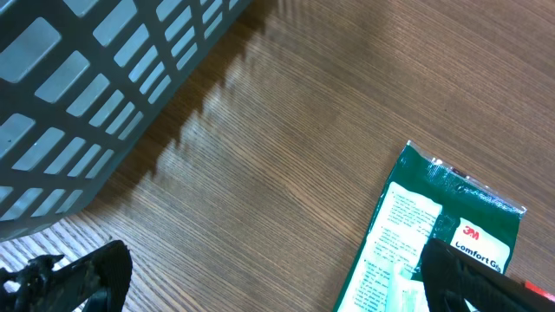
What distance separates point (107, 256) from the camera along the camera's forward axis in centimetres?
7.9

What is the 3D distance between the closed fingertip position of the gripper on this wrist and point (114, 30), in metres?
0.140

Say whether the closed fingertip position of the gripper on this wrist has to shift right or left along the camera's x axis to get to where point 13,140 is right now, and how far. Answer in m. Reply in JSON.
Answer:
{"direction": "left", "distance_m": 0.122}

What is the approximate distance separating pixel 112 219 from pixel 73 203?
4.8 centimetres

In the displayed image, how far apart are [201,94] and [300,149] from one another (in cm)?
11.4

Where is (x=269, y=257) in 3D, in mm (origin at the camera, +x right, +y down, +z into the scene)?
(-8, 92, 256)

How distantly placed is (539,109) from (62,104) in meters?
0.432

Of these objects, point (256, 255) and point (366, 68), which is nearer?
point (256, 255)

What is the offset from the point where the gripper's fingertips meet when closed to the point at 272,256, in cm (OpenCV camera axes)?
(-0.4, 5.7, 16.1)

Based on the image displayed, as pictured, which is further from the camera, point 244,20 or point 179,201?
point 244,20

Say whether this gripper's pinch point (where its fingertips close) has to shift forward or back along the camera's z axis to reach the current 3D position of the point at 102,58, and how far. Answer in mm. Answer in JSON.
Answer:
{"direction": "forward", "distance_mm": 54}

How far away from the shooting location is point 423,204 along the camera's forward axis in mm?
263

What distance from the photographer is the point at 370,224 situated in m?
0.261

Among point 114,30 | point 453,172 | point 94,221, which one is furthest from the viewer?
point 453,172

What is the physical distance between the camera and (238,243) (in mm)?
257

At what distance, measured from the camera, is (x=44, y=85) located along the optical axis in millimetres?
127

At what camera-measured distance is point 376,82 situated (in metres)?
0.300

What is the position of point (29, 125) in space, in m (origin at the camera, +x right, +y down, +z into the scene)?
(-0.118, -0.015, 0.132)

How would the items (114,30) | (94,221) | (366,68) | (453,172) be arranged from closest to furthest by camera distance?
1. (114,30)
2. (94,221)
3. (453,172)
4. (366,68)

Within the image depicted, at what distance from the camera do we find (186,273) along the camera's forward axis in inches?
9.80

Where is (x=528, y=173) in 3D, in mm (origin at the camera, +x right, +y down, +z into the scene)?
(261, 18, 290)

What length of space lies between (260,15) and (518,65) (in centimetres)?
29.7

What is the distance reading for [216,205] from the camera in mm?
263

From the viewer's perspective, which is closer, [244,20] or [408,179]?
[408,179]

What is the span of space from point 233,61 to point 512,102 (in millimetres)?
307

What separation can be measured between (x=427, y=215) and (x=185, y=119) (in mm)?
249

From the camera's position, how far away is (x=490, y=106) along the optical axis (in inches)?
11.96
